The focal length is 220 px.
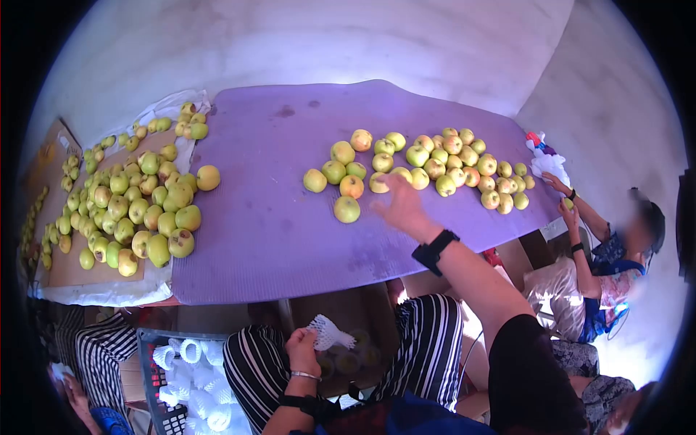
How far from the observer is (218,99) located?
676 mm

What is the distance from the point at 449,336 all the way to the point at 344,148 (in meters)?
0.493

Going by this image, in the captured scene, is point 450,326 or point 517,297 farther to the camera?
point 450,326

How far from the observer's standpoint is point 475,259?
290mm

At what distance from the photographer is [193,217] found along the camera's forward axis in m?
0.387

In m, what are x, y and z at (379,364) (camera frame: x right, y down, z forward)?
(0.085, 0.483, 0.664)

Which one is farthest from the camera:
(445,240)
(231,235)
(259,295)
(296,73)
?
(296,73)

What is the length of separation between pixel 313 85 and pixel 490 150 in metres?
0.799

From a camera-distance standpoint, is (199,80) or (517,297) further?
(199,80)

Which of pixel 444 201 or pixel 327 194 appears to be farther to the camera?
pixel 444 201

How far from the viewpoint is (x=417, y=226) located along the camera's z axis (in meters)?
0.338

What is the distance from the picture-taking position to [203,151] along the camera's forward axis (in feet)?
1.745

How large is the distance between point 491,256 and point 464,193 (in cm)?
58.7

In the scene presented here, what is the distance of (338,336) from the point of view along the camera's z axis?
437 millimetres

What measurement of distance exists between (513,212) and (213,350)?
1032mm

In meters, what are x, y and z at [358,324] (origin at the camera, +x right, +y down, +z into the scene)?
(0.014, 0.346, 0.722)

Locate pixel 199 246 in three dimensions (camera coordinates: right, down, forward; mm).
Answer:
(-339, 47, 399)

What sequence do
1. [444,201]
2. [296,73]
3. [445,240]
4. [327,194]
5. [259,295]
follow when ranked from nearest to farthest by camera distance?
[445,240]
[259,295]
[327,194]
[444,201]
[296,73]

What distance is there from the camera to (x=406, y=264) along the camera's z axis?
46.6 centimetres

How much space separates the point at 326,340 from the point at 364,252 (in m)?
0.197

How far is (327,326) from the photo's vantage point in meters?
0.393

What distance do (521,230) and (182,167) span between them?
1113 millimetres

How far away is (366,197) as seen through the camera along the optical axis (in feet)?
1.736
